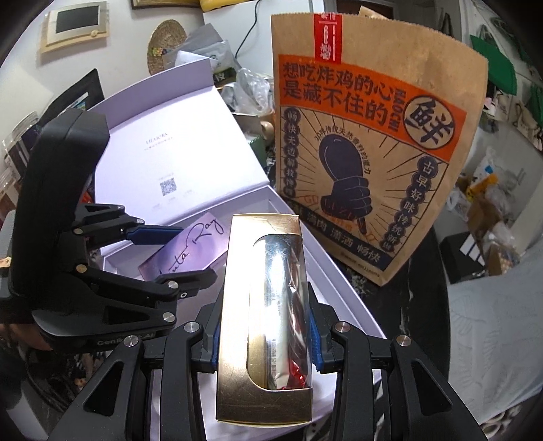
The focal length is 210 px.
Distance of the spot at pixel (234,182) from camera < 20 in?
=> yes
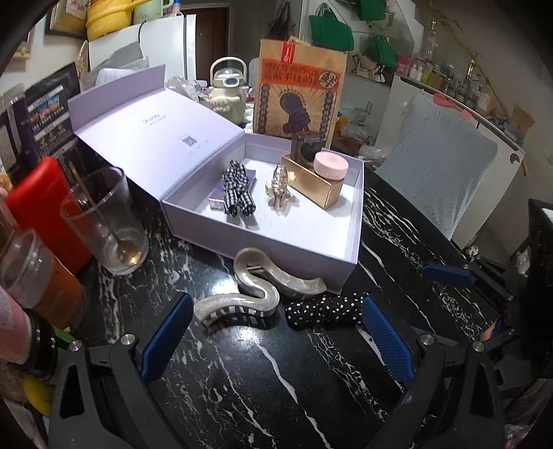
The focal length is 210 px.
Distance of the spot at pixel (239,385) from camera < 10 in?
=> yes
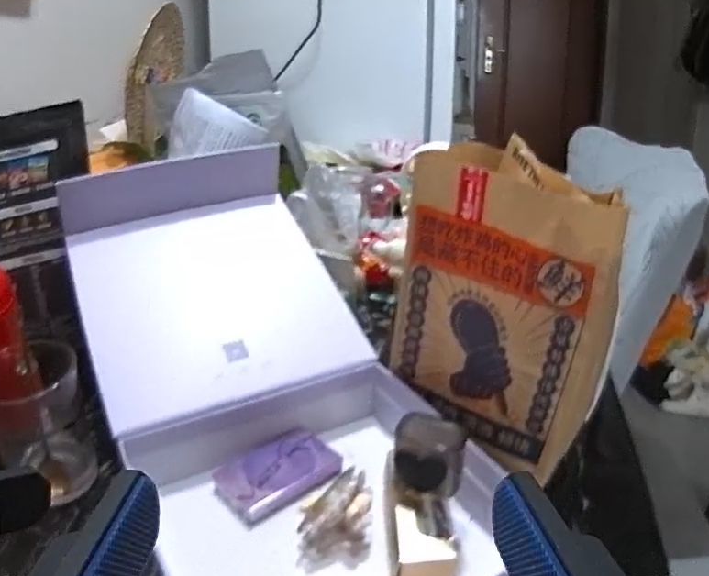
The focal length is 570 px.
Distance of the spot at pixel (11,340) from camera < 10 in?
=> no
